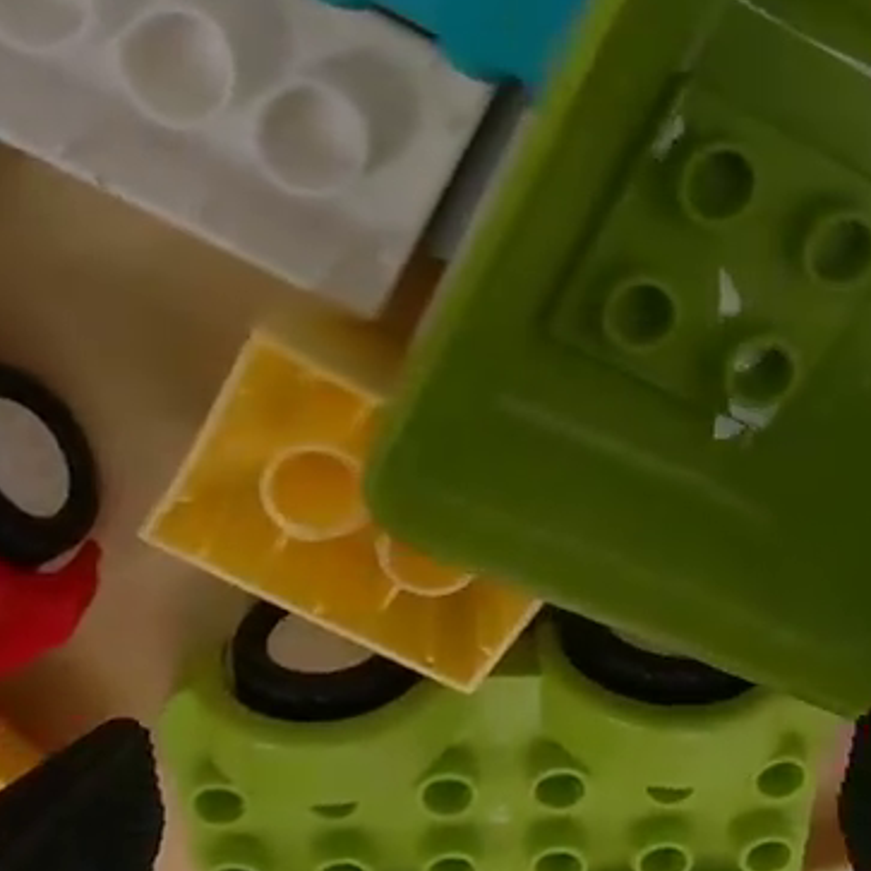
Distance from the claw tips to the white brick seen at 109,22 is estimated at nine centimetres.
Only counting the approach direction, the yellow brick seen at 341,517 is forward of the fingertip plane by three centimetres.
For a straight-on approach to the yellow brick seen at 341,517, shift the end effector two centimetres to the left and one centimetre up.
